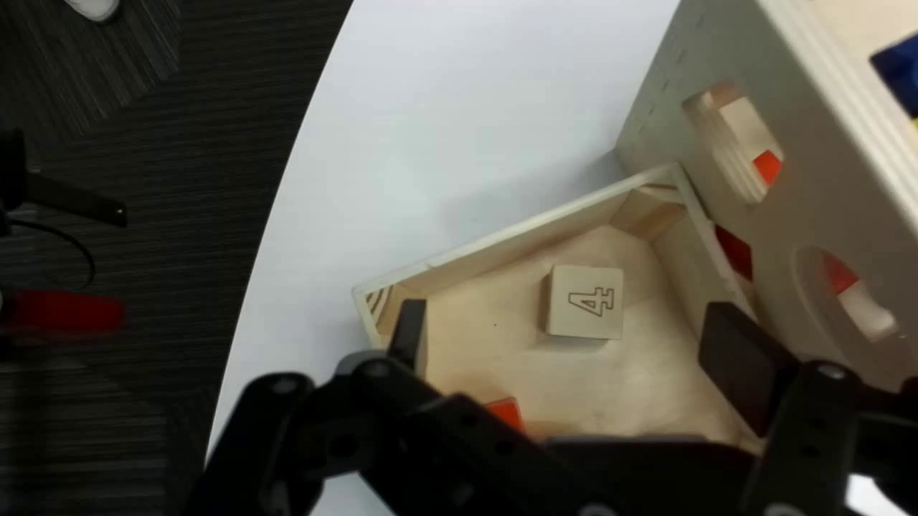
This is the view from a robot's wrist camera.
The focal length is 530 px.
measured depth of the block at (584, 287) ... 23.4 centimetres
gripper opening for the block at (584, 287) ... 3.2 centimetres
